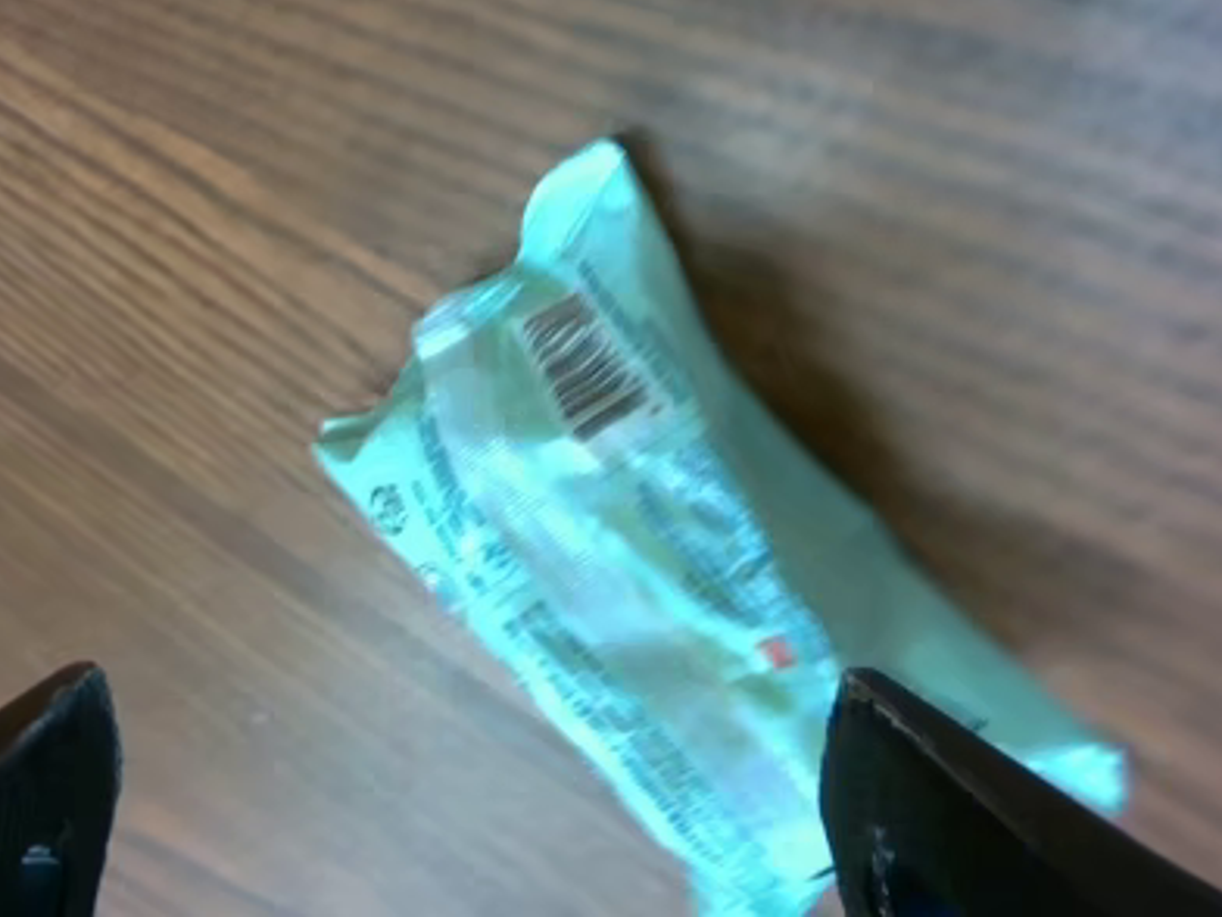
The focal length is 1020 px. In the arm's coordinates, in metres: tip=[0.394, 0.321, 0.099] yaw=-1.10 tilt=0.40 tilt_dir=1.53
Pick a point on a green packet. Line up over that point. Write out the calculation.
Green packet: pixel (656, 559)
Where the gripper would land: (616, 482)
Offset right in the image ≈ 0.007 m
Offset up in the image ≈ -0.011 m
Image right, in the arm's axes = (cos(yaw), sin(yaw)) = (cos(-1.10), sin(-1.10)) = (0.454, -0.891)
Image up, in the arm's axes = (-sin(yaw), cos(yaw)) = (0.891, 0.454)
Move = offset right × image right + offset up × image up = 0.007 × (0.454, -0.891) + (-0.011) × (0.891, 0.454) = (-0.007, -0.011) m
Goal = tip + move = (0.394, 0.321) + (-0.007, -0.011) = (0.387, 0.310) m
Length of the move = √((-0.007)² + (-0.011)²) = 0.013 m
Lined up already (within 0.02 m)? 0.013 < 0.02, so yes
